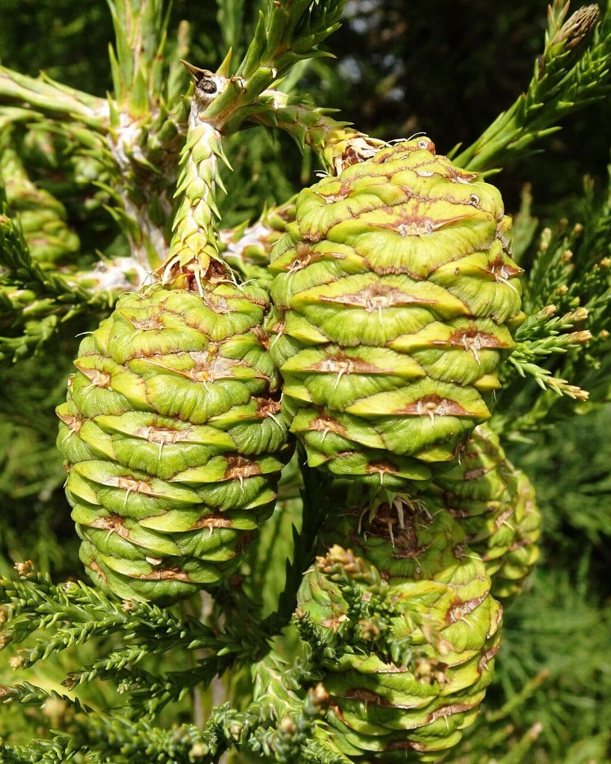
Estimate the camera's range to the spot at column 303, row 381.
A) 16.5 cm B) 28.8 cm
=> A) 16.5 cm
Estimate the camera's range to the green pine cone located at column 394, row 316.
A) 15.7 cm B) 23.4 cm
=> A) 15.7 cm
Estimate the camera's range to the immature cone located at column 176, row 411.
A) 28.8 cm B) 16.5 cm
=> B) 16.5 cm
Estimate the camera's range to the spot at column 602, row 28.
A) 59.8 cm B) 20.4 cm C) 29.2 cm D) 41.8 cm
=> B) 20.4 cm
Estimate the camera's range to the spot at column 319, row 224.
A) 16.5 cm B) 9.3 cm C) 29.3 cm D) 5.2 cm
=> A) 16.5 cm
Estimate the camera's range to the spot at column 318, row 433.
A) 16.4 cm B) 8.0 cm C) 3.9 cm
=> A) 16.4 cm
